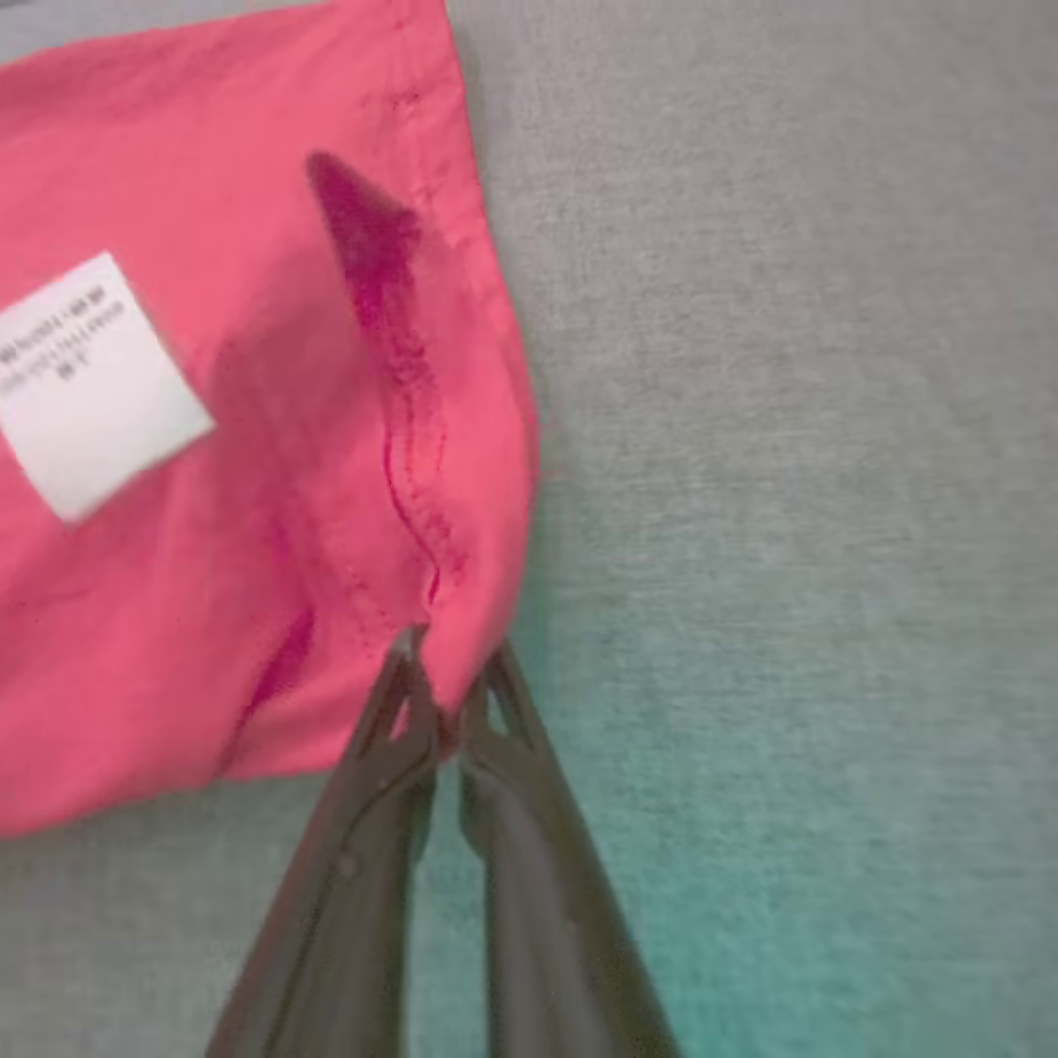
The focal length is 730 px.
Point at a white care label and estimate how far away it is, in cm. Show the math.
Location: (96, 406)
Endpoints: (26, 296), (136, 475)
Span in the image = sqrt((136 - 26)^2 + (475 - 296)^2) = 210 px
Actual span ≈ 3.0 cm
Depth = focal length * actual span / span in the image = 730 * 3.0 / 210 = 10.4 cm
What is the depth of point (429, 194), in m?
0.172
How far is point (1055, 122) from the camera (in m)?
0.168
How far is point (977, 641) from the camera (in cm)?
12.3
